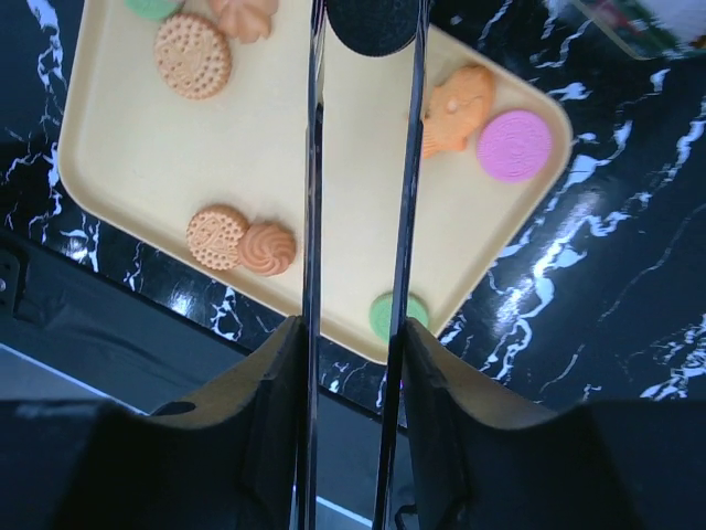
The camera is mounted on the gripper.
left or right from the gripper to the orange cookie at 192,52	left
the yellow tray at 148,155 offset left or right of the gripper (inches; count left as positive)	5.8
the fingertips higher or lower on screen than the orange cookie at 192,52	lower
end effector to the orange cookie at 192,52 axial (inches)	7.6
